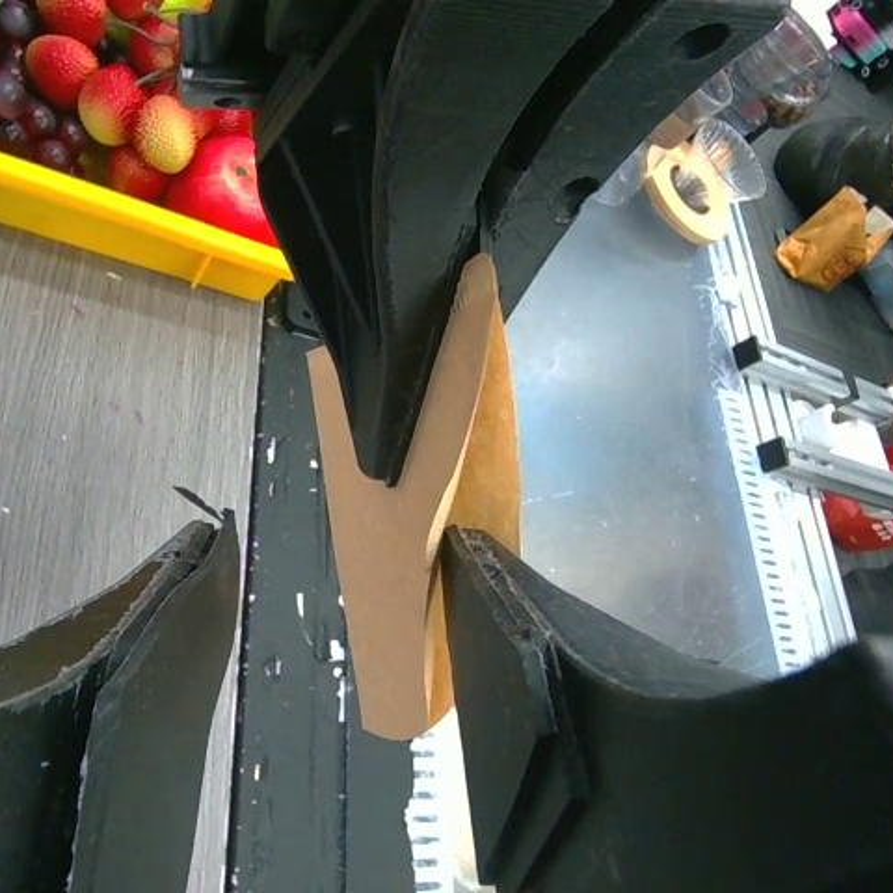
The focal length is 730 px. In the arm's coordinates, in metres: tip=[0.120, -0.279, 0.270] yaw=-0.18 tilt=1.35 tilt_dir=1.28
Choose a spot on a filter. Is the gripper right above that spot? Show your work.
Filter: at (400, 540)
Going straight down, the gripper lands at: (115, 693)
Offset right in the image ≈ 0.024 m
Offset up in the image ≈ 0.008 m
Image right, in the arm's axes = (cos(yaw), sin(yaw)) = (cos(-0.18), sin(-0.18)) = (0.984, -0.179)
Image up, in the arm's axes = (-sin(yaw), cos(yaw)) = (0.179, 0.984)
Move = offset right × image right + offset up × image up = 0.024 × (0.984, -0.179) + 0.008 × (0.179, 0.984) = (0.025, 0.004) m
Goal = tip + move = (0.120, -0.279) + (0.025, 0.004) = (0.145, -0.275) m
Length of the move = √(0.025² + 0.004²) = 0.025 m
Lined up (within 0.02 m)? 0.025 ≥ 0.02, so no
